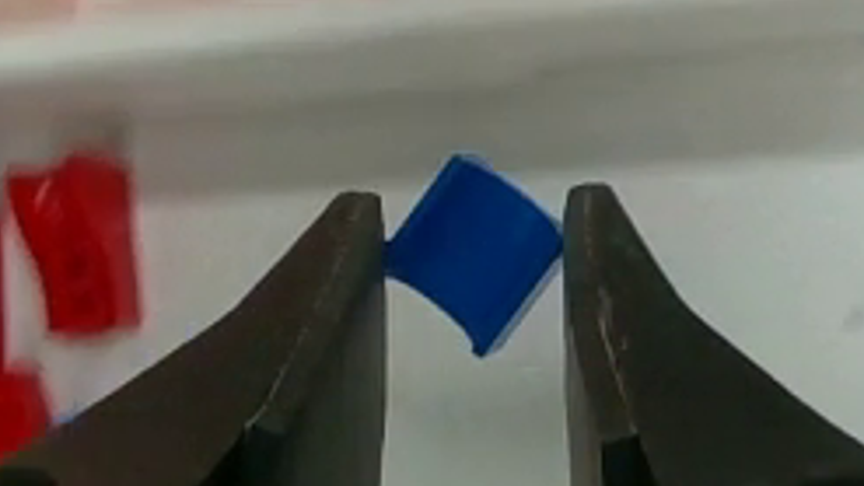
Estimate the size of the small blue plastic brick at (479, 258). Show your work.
Real size ≈ 1.7 cm
Opposite edges: (415, 210), (532, 298)
Apparent size = √((532 - 415)² + (298 - 210)²) = 146 px
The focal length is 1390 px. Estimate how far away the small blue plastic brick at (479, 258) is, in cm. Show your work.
Depth = focal length × real size / apparent size = 1390 × 1.7 / 146 = 16.2 cm
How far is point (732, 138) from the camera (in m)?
0.24
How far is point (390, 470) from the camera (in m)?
0.24
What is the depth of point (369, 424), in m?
0.13
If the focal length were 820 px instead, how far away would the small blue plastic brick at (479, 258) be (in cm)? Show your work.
Depth = focal length × real size / apparent size = 820 × 1.7 / 146 = 9.5 cm
